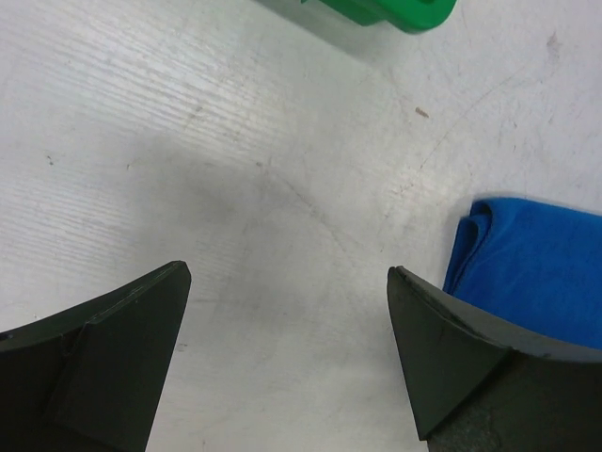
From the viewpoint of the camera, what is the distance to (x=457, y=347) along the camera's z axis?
0.08 metres

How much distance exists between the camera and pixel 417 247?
28.8cm

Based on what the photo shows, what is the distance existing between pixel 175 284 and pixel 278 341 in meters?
0.15

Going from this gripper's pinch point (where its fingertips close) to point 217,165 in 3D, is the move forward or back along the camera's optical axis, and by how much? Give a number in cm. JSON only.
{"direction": "forward", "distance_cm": 7.5}

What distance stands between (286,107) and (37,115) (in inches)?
5.32

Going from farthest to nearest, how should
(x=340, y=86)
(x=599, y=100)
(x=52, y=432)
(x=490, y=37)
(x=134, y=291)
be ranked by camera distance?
(x=599, y=100) → (x=490, y=37) → (x=340, y=86) → (x=134, y=291) → (x=52, y=432)

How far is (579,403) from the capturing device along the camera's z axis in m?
0.05

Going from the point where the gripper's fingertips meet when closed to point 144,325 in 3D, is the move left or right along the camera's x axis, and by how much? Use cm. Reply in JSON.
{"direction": "left", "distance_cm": 4.1}

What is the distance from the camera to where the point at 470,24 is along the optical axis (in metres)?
0.26

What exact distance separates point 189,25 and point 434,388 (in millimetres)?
210

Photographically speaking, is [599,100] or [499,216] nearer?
[499,216]

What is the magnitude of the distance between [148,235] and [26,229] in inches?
2.44

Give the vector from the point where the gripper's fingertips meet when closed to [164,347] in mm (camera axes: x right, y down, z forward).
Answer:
(-41, 23, -24)

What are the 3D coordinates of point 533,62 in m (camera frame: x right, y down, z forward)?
(0.183, -0.130, 0.285)

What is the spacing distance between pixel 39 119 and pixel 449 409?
223mm

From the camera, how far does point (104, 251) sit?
0.705ft

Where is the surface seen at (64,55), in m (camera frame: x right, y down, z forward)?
(-0.120, -0.089, 0.187)

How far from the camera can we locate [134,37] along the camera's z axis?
19.5 cm

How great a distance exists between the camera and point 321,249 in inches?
10.28

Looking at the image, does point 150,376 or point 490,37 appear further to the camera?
point 490,37

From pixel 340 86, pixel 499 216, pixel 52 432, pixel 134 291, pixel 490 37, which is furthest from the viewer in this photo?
pixel 499 216

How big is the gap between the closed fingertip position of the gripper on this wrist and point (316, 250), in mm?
112

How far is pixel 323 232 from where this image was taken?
0.847 feet

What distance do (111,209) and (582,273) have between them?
0.41m

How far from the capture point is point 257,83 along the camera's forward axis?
221mm

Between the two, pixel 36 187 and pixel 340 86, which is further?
pixel 340 86

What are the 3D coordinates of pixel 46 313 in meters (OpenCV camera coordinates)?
(-0.147, 0.048, 0.212)
